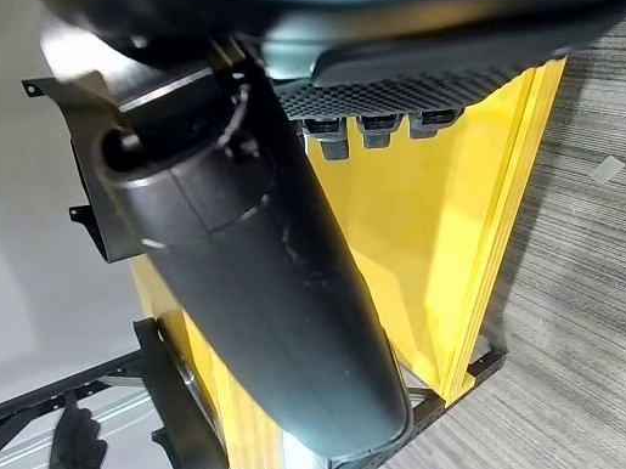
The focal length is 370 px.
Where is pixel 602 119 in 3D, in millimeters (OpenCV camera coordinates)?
(433, -172, 526)

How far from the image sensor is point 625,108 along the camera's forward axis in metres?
0.502

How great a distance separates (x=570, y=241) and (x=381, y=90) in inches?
26.74

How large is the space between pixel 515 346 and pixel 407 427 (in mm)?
777

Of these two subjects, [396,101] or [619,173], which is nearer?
[396,101]

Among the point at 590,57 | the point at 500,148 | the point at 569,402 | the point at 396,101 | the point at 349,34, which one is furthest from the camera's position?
the point at 569,402

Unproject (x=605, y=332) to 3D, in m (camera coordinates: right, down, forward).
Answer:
(0.498, 0.166, 0.587)

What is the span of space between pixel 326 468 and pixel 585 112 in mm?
667

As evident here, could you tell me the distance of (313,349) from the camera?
0.071 meters

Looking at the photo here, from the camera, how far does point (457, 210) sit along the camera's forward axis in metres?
0.465

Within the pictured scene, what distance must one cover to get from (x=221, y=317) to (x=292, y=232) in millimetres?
21

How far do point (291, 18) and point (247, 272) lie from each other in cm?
3.8

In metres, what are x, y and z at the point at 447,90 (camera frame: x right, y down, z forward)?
(0.028, -0.029, 0.074)

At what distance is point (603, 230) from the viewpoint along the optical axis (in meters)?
0.558

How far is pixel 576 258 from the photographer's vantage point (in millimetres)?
599

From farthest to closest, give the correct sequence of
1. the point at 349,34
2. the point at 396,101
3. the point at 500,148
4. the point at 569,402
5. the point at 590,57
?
1. the point at 569,402
2. the point at 590,57
3. the point at 500,148
4. the point at 396,101
5. the point at 349,34

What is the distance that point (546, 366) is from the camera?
68.8 centimetres

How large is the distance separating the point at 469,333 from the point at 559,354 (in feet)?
0.925

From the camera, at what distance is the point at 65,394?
2.342 feet

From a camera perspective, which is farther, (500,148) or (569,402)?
(569,402)

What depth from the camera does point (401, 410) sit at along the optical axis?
90mm

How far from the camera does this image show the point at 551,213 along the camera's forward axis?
0.617 m

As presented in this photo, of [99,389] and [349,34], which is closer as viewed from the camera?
[349,34]
